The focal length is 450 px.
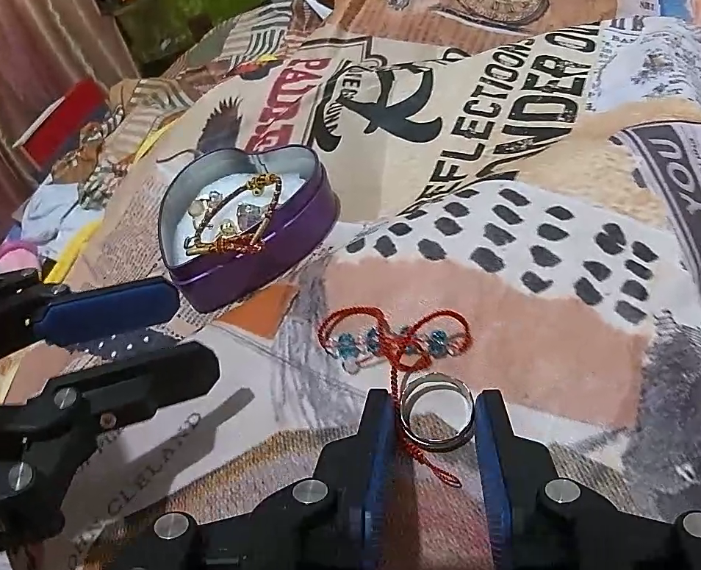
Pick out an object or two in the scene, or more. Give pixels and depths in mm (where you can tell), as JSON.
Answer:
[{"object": "silver ring", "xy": [439, 415]}, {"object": "purple heart-shaped tin", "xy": [295, 242], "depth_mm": 232}]

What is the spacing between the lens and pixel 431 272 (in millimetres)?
156

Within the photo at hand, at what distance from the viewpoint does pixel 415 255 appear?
0.16m

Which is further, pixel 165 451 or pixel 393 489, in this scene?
pixel 165 451

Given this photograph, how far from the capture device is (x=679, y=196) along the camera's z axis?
14.5cm

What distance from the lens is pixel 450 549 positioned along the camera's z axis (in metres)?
0.10

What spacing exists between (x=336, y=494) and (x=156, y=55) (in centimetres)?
186.6

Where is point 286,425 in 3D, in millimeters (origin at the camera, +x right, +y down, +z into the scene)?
(-21, 44, 139)

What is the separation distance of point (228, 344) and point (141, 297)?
38 mm

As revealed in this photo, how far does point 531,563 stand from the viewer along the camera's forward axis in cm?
6.0

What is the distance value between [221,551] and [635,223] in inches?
6.59

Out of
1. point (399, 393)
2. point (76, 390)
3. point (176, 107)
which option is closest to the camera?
point (76, 390)

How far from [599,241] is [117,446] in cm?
19.1

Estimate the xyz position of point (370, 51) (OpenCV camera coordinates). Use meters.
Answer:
(0.015, -0.272, 0.482)

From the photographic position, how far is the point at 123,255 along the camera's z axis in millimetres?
281

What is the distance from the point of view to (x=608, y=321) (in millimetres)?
126

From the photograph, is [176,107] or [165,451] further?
[176,107]

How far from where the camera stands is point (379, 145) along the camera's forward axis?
266 mm
